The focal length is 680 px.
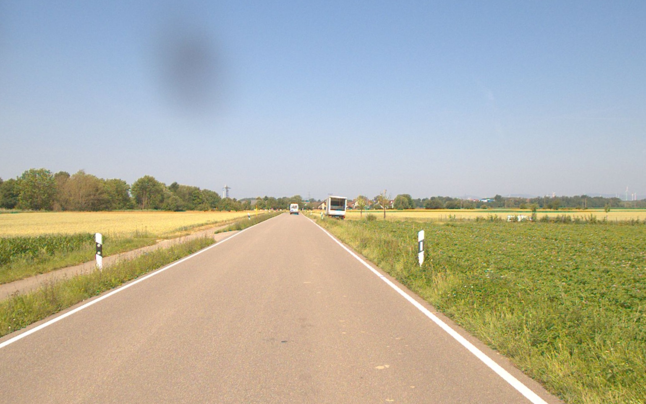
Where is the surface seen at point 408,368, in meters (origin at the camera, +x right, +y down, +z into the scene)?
(0.81, 1.52, 6.50)

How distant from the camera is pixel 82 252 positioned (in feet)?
90.8

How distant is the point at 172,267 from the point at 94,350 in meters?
11.2

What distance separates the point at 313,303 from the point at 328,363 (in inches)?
162

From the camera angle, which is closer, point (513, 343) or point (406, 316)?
point (513, 343)

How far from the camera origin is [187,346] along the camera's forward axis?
7.59 meters

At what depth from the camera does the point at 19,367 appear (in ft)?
22.2

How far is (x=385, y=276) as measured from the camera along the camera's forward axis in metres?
15.6

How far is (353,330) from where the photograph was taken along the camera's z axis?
849cm

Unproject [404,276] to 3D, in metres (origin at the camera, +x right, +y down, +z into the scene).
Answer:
(1.70, 1.48, 14.18)

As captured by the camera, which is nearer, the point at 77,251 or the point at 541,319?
the point at 541,319

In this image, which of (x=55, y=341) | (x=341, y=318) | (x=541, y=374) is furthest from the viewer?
(x=341, y=318)

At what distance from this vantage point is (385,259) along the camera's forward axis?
59.1 feet

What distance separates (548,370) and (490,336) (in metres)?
1.80

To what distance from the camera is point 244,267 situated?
57.8 feet

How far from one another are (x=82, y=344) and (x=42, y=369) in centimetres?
116

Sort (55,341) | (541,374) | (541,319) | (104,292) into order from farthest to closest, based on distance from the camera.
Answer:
1. (104,292)
2. (55,341)
3. (541,319)
4. (541,374)

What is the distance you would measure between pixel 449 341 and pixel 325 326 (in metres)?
1.66

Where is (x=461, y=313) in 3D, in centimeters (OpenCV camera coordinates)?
(193, 148, 948)

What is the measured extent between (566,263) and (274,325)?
46.2ft

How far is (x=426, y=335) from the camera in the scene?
27.1 ft

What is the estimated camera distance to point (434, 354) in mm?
7270

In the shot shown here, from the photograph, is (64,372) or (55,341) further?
(55,341)
